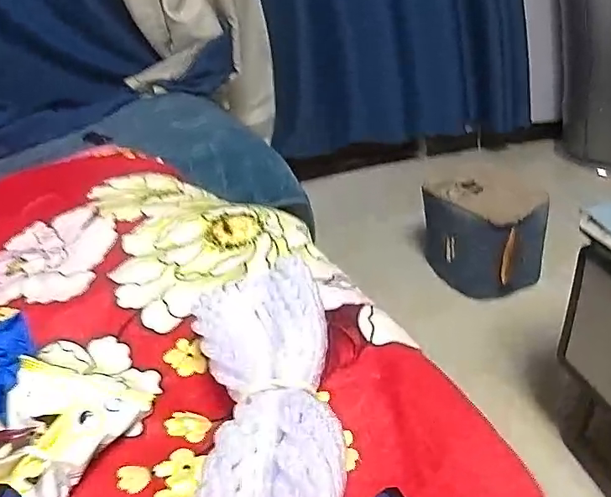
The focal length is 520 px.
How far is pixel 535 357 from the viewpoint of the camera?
1055 mm

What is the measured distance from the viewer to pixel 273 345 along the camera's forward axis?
0.711 feet

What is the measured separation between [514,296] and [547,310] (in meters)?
0.096

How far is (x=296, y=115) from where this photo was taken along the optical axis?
1.823 meters

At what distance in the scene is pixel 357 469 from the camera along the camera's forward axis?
190 millimetres

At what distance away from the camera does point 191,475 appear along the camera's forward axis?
0.634 ft

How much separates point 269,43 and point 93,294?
1.580 metres

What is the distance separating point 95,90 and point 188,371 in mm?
1489

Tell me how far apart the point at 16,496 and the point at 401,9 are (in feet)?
6.505

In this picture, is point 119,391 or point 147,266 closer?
point 119,391

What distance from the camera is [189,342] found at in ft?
0.903

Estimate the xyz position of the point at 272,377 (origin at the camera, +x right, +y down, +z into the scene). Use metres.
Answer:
(-0.013, 0.051, 0.200)

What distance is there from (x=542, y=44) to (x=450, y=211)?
137.2 cm

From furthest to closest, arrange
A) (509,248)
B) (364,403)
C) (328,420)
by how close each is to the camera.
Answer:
(509,248)
(364,403)
(328,420)

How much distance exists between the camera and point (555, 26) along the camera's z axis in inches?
78.30

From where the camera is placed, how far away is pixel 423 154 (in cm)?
211.0

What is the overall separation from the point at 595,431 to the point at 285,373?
0.835 meters

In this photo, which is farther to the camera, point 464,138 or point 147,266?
point 464,138

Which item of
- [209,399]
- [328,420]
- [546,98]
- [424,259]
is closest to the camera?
[328,420]

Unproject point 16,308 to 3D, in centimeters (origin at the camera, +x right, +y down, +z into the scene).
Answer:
(-20.5, 3.7, 32.5)

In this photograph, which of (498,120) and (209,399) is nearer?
(209,399)

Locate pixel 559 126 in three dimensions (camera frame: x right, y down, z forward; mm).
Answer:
(1233, -634, 2228)

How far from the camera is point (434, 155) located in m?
2.116
